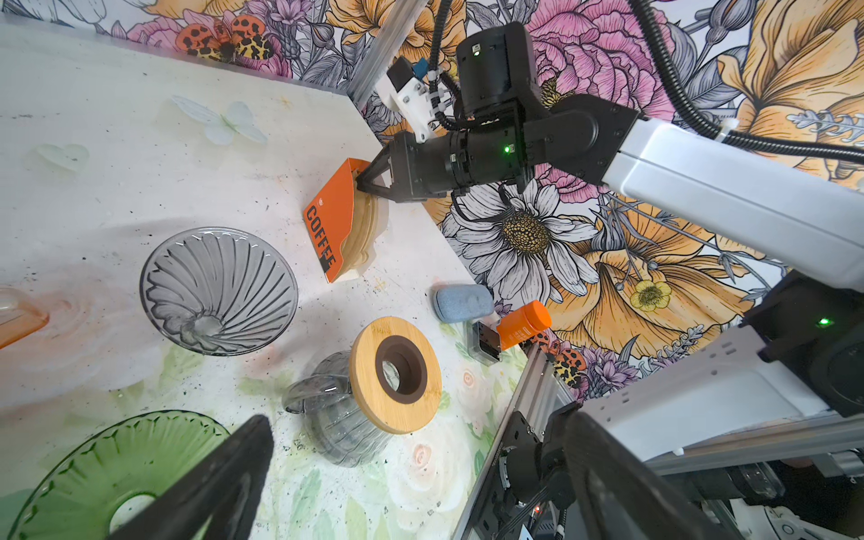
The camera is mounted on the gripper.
[request] Determine if the end effector, advanced 0.1 meters along its pointing direction, would still be short of the green dripper at <93, 462>. Yes or no?
[reply] no
[request] Please state the horizontal and vertical adjustment that aligns the gripper's axis with the green dripper at <93, 462>. Use meters.
[reply] left 0.177 meters; down 0.079 meters
[request] What side-to-side motion aligns the claw with the orange box at <331, 220>, in meters?
[reply] left 0.115 meters
[request] How much does the wrist need to advance for the fingertips to be even with the orange box at <331, 220>, in meters?
[reply] 0.325 meters
